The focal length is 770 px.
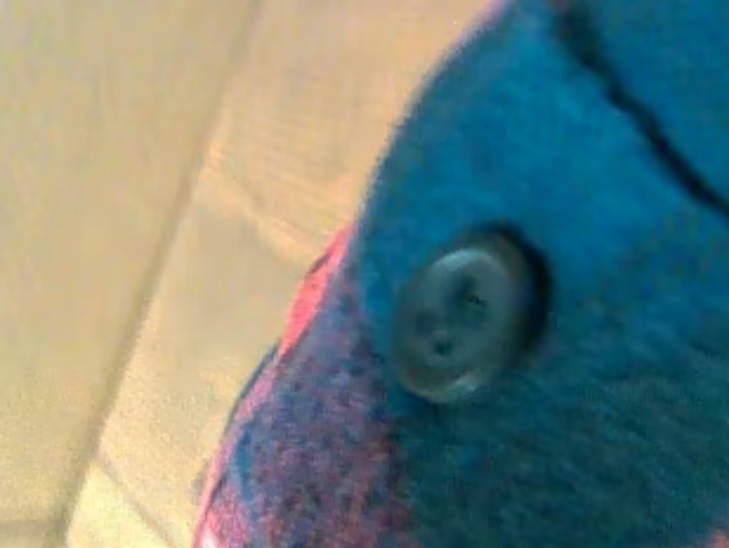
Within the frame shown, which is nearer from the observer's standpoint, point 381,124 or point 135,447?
point 381,124

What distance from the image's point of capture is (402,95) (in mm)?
397

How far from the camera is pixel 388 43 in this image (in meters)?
0.410

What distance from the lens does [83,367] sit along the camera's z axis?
50.4 centimetres

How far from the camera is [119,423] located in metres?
0.510

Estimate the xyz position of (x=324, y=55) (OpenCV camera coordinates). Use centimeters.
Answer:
(-2.3, -12.6, 44.1)

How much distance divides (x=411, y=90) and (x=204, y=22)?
0.514ft

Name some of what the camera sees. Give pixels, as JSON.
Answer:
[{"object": "checked shirt", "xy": [657, 312]}]

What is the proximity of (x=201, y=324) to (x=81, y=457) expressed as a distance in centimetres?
14.5

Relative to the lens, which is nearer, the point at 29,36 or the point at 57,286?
the point at 29,36

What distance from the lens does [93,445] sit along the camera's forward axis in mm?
523

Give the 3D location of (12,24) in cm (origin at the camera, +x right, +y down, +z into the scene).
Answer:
(-18.5, -13.1, 39.8)

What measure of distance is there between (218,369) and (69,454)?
0.150 metres

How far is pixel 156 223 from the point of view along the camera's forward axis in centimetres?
49.9

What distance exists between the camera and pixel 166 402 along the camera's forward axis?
480 millimetres

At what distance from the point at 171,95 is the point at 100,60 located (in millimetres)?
50

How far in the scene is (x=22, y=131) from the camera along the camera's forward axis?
42.3cm
